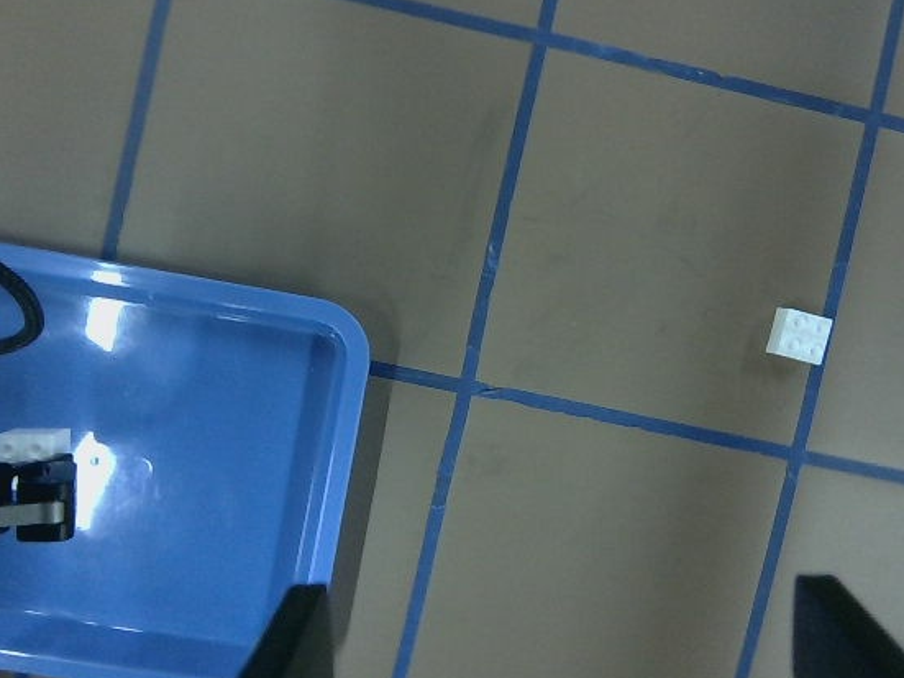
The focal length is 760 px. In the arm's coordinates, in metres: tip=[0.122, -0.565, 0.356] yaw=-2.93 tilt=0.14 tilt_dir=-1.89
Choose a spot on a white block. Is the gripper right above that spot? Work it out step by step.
White block: pixel (798, 334)
Spot straight below the gripper: (483, 413)
Offset right in the image ≈ 0.214 m
Offset up in the image ≈ 0.050 m
Image right, in the arm's axes = (cos(yaw), sin(yaw)) = (cos(-2.93), sin(-2.93)) = (-0.978, -0.210)
Image up, in the arm's axes = (-sin(yaw), cos(yaw)) = (0.210, -0.978)
Move = offset right × image right + offset up × image up = 0.214 × (-0.978, -0.210) + 0.050 × (0.210, -0.978) = (-0.199, -0.094) m
New position = tip + move = (0.122, -0.565) + (-0.199, -0.094) = (-0.077, -0.659) m
Distance to move = √((-0.199)² + (-0.094)²) = 0.220 m
Lined up (within 0.02 m)? 0.220 ≥ 0.02, so no
